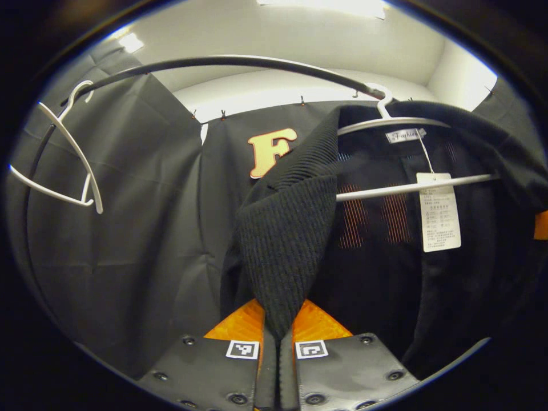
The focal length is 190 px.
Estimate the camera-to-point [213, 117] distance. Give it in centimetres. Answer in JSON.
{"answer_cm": 115.0}
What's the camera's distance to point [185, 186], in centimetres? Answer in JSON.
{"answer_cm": 87.1}
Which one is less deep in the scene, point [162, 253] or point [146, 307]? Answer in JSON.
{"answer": "point [146, 307]"}
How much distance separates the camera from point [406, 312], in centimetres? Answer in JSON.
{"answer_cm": 11.9}
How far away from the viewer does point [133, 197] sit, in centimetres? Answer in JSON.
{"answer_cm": 55.3}
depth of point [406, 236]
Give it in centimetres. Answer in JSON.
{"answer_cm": 13.9}
